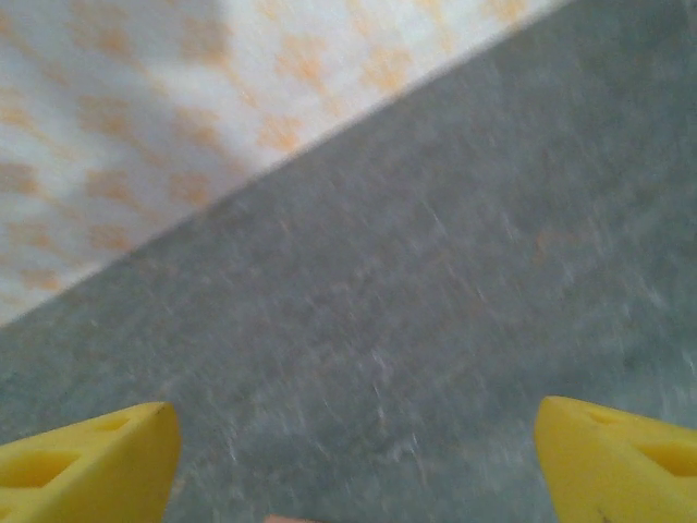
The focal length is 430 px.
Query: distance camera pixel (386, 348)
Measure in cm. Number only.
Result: 33.4
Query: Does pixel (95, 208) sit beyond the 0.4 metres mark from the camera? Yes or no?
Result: yes
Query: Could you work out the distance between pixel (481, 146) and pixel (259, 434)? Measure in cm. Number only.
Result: 32.0
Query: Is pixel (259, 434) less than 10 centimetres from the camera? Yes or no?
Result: no
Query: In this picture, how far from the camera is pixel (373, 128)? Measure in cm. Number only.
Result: 48.7
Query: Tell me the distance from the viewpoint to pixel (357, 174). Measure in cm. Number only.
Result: 45.7
